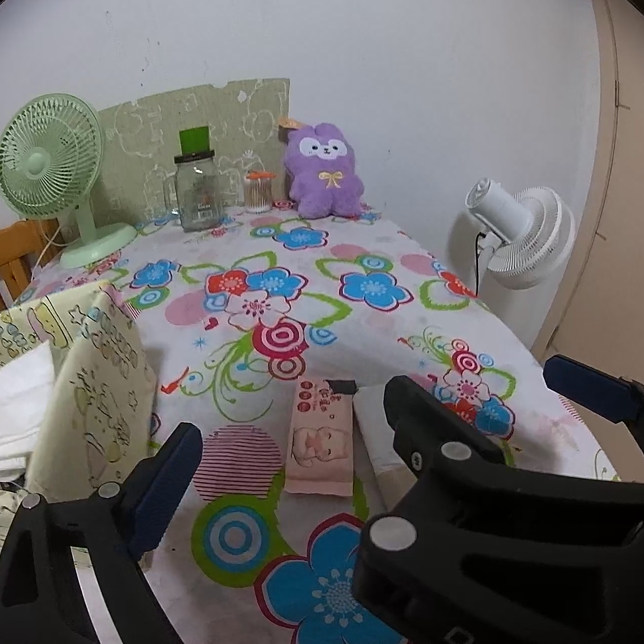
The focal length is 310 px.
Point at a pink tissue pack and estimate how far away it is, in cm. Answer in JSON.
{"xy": [320, 437], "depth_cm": 18.6}
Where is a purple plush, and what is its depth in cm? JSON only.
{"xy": [325, 173], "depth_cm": 49.6}
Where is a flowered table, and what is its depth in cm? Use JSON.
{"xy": [363, 311], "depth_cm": 30.5}
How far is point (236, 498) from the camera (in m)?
0.16
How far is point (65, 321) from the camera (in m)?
0.16
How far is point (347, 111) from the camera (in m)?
0.53
